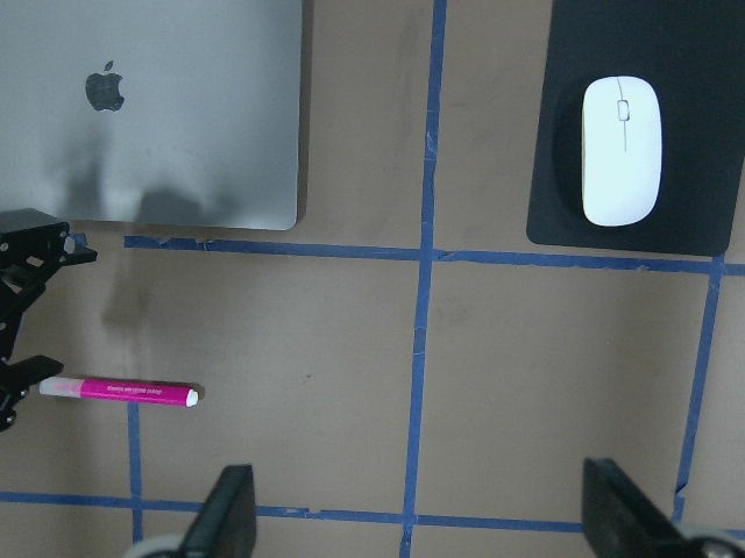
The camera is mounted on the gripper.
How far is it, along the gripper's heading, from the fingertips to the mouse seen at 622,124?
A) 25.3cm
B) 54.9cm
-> A
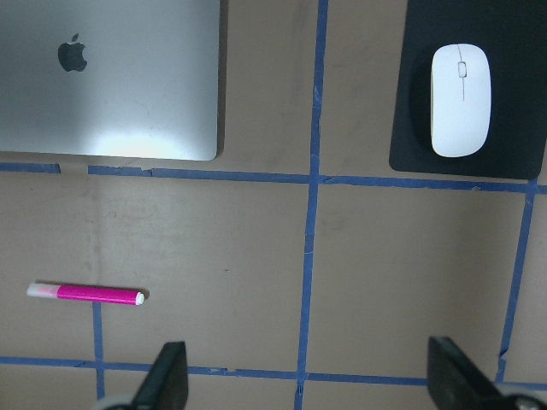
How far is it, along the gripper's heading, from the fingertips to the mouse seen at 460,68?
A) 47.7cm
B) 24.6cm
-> B
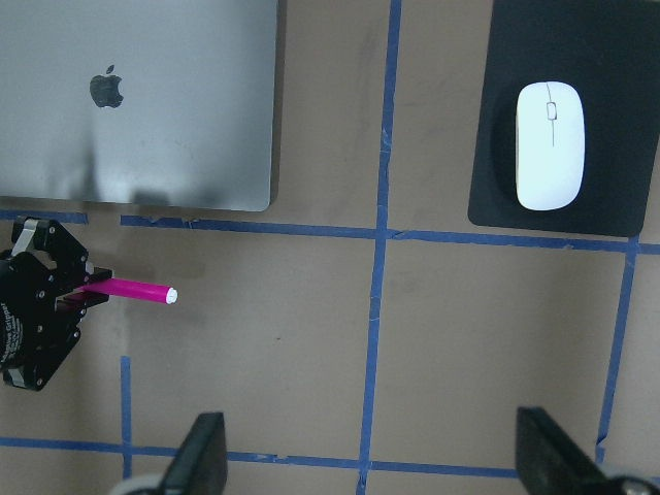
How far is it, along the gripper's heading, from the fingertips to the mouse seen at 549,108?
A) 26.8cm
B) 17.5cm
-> A
